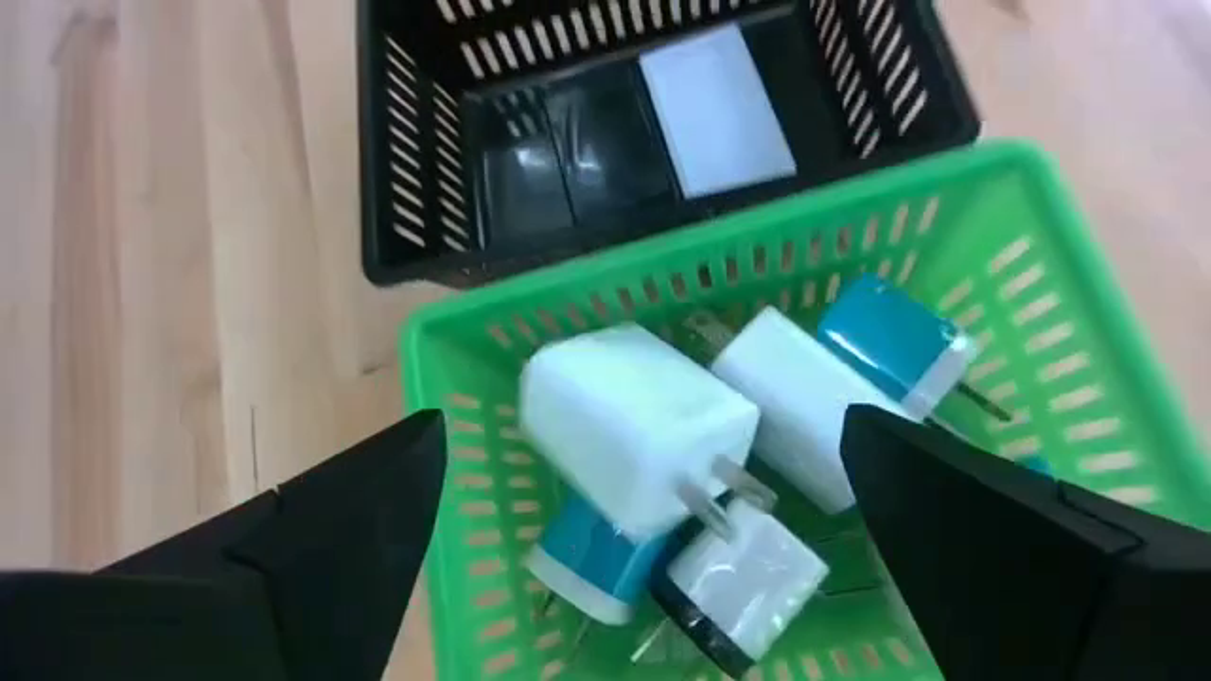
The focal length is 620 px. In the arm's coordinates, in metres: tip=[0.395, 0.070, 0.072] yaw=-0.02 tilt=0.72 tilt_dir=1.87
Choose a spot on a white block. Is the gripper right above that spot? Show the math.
White block: at (634, 434)
Going straight down, the gripper lands at: (691, 465)
Offset right in the image ≈ -0.013 m
Offset up in the image ≈ 0.008 m
Image right, in the arm's axes = (cos(yaw), sin(yaw)) = (cos(-0.02), sin(-0.02)) = (1.000, -0.020)
Image up, in the arm's axes = (-sin(yaw), cos(yaw)) = (0.020, 1.000)
Move = offset right × image right + offset up × image up = -0.013 × (1.000, -0.020) + 0.008 × (0.020, 1.000) = (-0.013, 0.008) m
New position = tip + move = (0.395, 0.070) + (-0.013, 0.008) = (0.382, 0.078) m
Length of the move = √((-0.013)² + 0.008²) = 0.015 m
Lined up (within 0.02 m)? 0.015 < 0.02, so yes
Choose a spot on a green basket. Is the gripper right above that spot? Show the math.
Green basket: at (984, 226)
Going straight down, the gripper lands at: (691, 465)
Offset right in the image ≈ 0.071 m
Offset up in the image ≈ 0.054 m
Image right, in the arm's axes = (cos(yaw), sin(yaw)) = (cos(-0.02), sin(-0.02)) = (1.000, -0.020)
Image up, in the arm's axes = (-sin(yaw), cos(yaw)) = (0.020, 1.000)
Move = offset right × image right + offset up × image up = 0.071 × (1.000, -0.020) + 0.054 × (0.020, 1.000) = (0.072, 0.053) m
New position = tip + move = (0.395, 0.070) + (0.072, 0.053) = (0.467, 0.123) m
Length of the move = √(0.072² + 0.053²) = 0.089 m
Lined up (within 0.02 m)? 0.089 ≥ 0.02, so no
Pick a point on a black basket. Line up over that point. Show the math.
Black basket: at (473, 171)
Going straight down, the gripper lands at: (691, 465)
Offset right in the image ≈ -0.078 m
Offset up in the image ≈ 0.110 m
Image right, in the arm's axes = (cos(yaw), sin(yaw)) = (cos(-0.02), sin(-0.02)) = (1.000, -0.020)
Image up, in the arm's axes = (-sin(yaw), cos(yaw)) = (0.020, 1.000)
Move = offset right × image right + offset up × image up = -0.078 × (1.000, -0.020) + 0.110 × (0.020, 1.000) = (-0.076, 0.112) m
New position = tip + move = (0.395, 0.070) + (-0.076, 0.112) = (0.319, 0.182) m
Length of the move = √((-0.076)² + 0.112²) = 0.135 m
Already lined up (within 0.02 m)? 0.135 ≥ 0.02, so no
